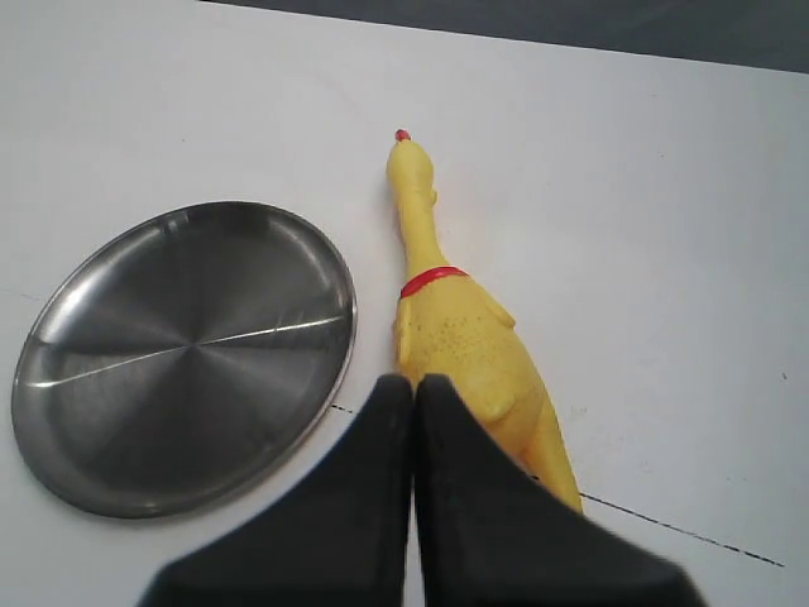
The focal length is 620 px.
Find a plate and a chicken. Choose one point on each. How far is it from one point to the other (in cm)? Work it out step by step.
Plate: pixel (178, 355), depth ≈ 47.6 cm
Chicken: pixel (458, 331), depth ≈ 37.5 cm
Gap in the image plane ≈ 20.6 cm
Depth gap = 47.6 - 37.5 = 10.1 cm
Straight-line distance = sqrt(gap in the image plane^2 + depth gap^2) = sqrt(20.6^2 + 10.1^2) = 22.9 cm
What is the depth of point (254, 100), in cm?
63.7
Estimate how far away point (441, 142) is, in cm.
56.4
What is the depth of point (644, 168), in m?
0.513
